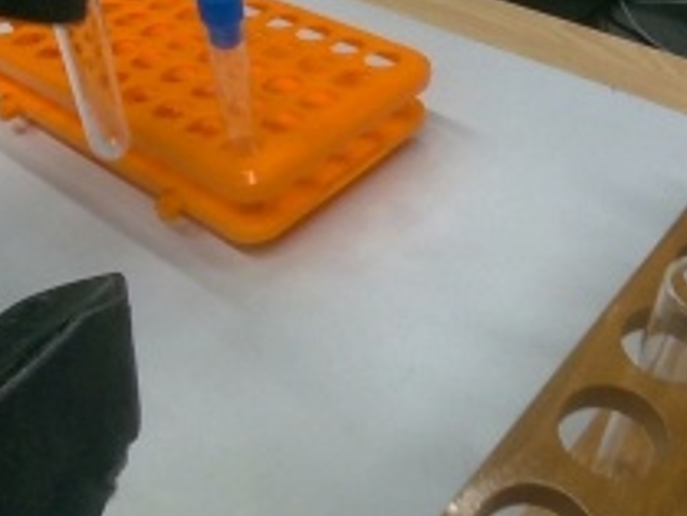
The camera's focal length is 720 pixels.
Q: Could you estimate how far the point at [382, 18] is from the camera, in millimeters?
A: 473 millimeters
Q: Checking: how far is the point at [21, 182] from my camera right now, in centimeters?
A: 36.8 centimeters
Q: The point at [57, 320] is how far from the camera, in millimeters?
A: 75 millimeters
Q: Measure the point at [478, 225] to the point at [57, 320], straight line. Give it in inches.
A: 10.3 inches
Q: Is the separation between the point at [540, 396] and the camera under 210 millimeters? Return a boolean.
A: true
